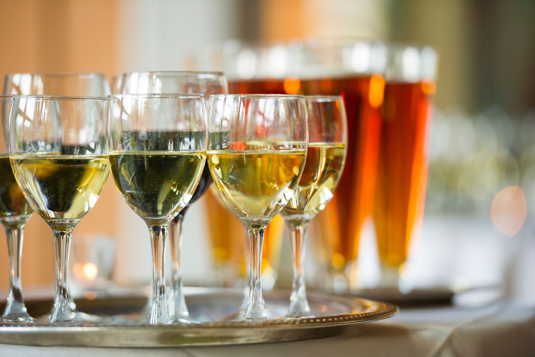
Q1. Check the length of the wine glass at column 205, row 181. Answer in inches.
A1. It's about 6.8 in long.

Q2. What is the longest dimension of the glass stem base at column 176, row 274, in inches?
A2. Approximately 2.9 in.

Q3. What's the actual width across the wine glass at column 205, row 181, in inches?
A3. Just about 3.0 in.

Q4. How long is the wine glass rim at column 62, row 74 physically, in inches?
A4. It comes to about 2.8 in.

